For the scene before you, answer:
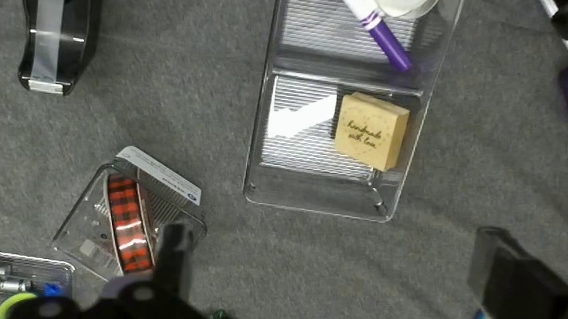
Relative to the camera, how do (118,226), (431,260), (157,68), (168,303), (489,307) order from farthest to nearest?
(431,260) → (157,68) → (118,226) → (489,307) → (168,303)

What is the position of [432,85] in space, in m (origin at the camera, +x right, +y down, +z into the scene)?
(0.121, -0.060, 0.448)

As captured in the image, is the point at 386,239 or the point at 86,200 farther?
the point at 386,239

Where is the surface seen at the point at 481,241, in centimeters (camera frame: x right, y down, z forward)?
(5.9, 2.5, 16.1)

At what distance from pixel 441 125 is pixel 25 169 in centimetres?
38.6

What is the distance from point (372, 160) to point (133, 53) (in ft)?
0.725

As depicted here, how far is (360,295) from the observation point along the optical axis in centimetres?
54.6

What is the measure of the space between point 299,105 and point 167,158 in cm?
13.2

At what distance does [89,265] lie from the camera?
0.438 meters

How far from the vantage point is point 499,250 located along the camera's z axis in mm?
149

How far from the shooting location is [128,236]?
1.311ft

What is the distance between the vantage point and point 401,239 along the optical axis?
1.714 ft

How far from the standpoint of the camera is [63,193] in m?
0.492

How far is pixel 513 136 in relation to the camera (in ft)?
1.594

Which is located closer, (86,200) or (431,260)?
(86,200)

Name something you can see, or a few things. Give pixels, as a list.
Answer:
- clear box (171,206)

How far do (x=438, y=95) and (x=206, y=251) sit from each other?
26.3 cm

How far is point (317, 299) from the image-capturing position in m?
0.547
